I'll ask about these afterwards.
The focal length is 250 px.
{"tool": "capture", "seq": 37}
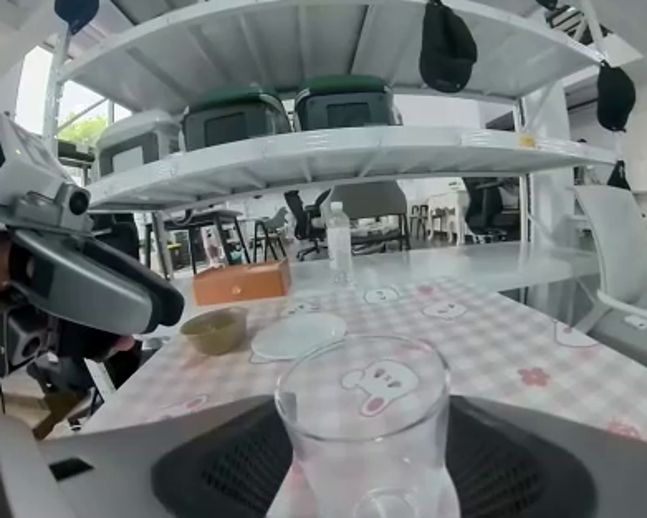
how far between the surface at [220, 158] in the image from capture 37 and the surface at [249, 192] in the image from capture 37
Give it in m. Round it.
0.60
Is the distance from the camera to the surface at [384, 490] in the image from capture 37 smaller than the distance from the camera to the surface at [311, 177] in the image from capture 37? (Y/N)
Y.
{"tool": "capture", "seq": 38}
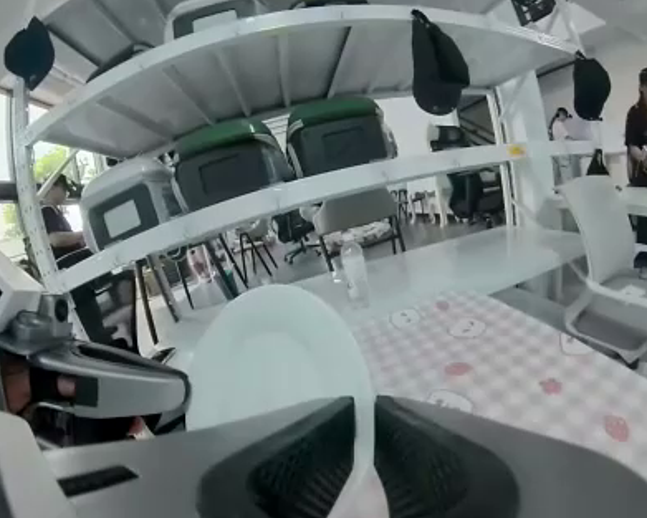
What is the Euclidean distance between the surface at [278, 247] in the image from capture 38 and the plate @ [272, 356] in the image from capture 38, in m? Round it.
4.00
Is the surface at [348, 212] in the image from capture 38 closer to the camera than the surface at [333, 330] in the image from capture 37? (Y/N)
N.
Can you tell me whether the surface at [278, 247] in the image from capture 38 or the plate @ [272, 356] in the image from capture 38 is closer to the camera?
plate @ [272, 356] in the image from capture 38
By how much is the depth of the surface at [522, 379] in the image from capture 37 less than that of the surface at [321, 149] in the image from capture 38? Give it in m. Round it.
0.50
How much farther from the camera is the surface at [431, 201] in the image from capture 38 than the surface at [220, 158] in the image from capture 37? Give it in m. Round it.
3.06
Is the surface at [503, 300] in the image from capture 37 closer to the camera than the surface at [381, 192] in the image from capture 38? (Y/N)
Y.
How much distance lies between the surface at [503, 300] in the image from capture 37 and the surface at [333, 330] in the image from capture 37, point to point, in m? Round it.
0.32
